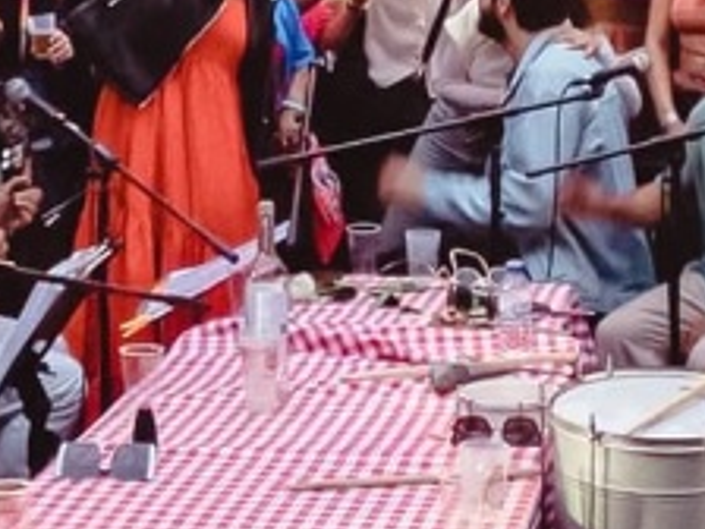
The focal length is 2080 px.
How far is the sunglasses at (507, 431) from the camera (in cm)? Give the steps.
Edges: (451, 430), (542, 432)
Actual span across the line of sight ≈ 16.4 cm
Apparent span = √((542 − 451)² + (432 − 430)²) = 91 px
Depth = focal length × actual span ÷ apparent span = 2080 × 16.4 ÷ 91 = 374.9 cm
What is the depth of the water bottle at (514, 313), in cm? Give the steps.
Edges: (513, 267), (514, 349)
Actual span across the line of sight ≈ 18.2 cm
Apparent span = √((514 − 513)² + (349 − 267)²) = 82 px
Depth = focal length × actual span ÷ apparent span = 2080 × 18.2 ÷ 82 = 461.7 cm
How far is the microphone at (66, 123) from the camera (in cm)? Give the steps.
Edges: (4, 81), (123, 166)
Actual span across the line of sight ≈ 32.0 cm
Apparent span = √((123 − 4)² + (166 − 81)²) = 146 px
Depth = focal length × actual span ÷ apparent span = 2080 × 32.0 ÷ 146 = 455.9 cm
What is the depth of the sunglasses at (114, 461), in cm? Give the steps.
Edges: (60, 459), (155, 462)
Actual span across the line of sight ≈ 16.4 cm
Apparent span = √((155 − 60)² + (462 − 459)²) = 95 px
Depth = focal length × actual span ÷ apparent span = 2080 × 16.4 ÷ 95 = 359.1 cm
